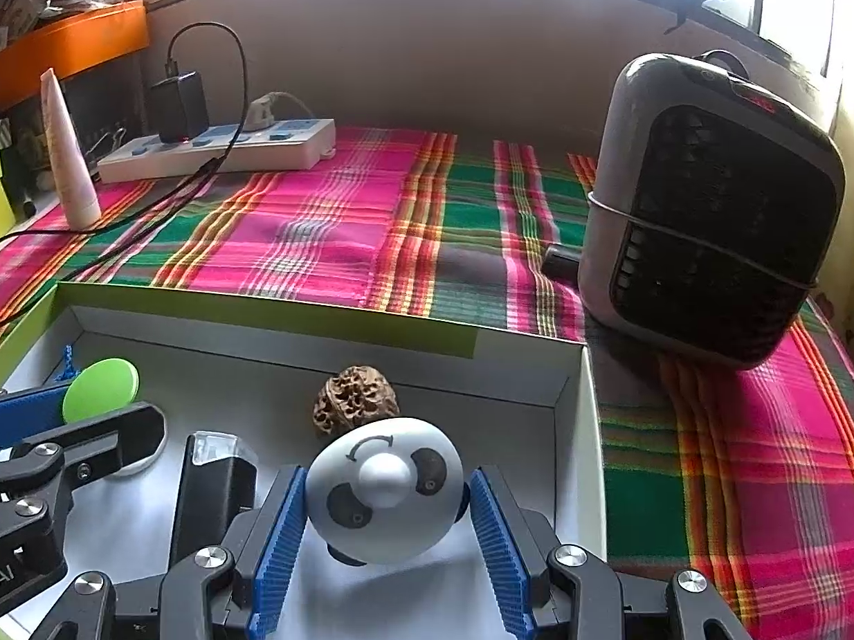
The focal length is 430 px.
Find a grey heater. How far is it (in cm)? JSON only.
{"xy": [714, 209], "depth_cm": 11.7}
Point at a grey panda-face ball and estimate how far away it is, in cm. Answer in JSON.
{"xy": [385, 503], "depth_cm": 10.6}
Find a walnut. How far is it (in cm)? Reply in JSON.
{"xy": [354, 399], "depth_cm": 12.8}
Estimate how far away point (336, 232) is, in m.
0.241
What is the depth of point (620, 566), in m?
0.113
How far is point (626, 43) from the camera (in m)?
0.303
